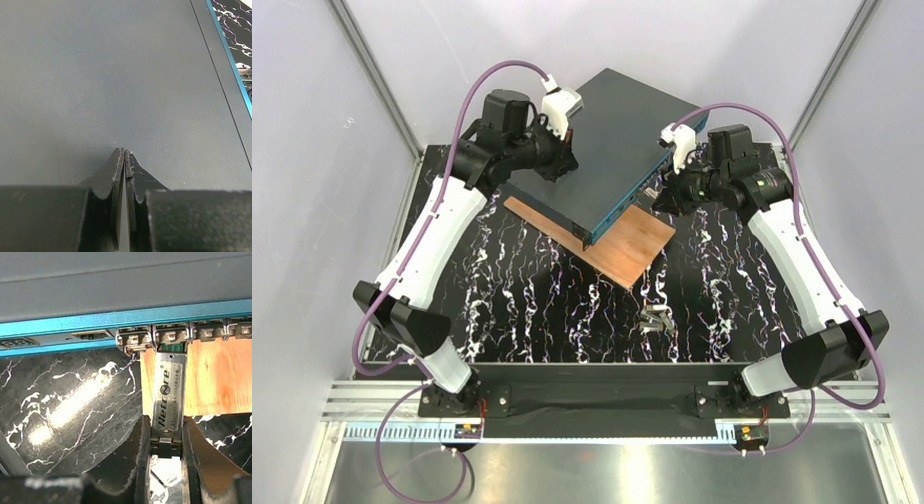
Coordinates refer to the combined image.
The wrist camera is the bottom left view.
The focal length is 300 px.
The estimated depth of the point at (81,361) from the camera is 467 mm.
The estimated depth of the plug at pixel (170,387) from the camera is 126 mm.
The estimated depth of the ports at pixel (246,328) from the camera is 110 mm.
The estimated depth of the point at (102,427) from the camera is 448 mm.
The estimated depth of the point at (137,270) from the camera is 111 mm.
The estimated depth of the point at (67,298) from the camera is 115 mm.
